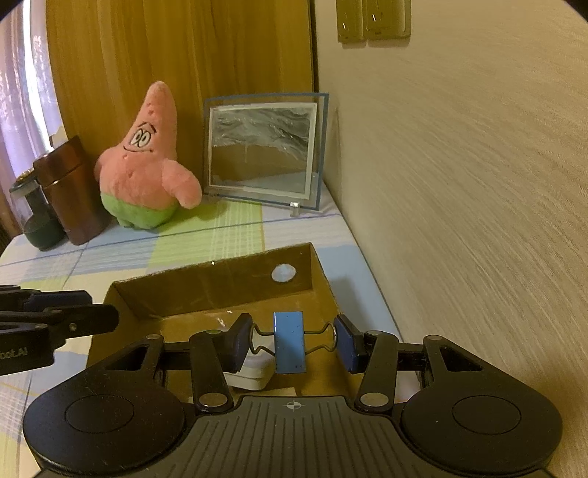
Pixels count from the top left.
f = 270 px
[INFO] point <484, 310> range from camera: 13.1 centimetres.
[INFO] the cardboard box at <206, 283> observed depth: 26.4 centimetres.
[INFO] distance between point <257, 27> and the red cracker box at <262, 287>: Red cracker box not found.
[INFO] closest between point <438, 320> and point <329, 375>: Point <438, 320>.
